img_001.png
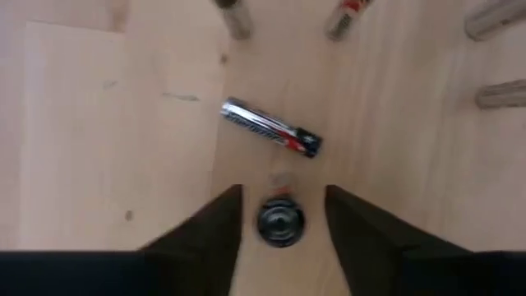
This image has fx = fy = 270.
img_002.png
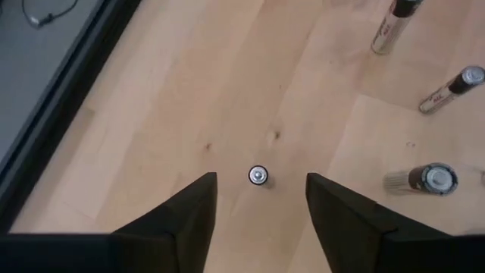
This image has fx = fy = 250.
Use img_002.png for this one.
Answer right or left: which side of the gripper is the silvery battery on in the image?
right
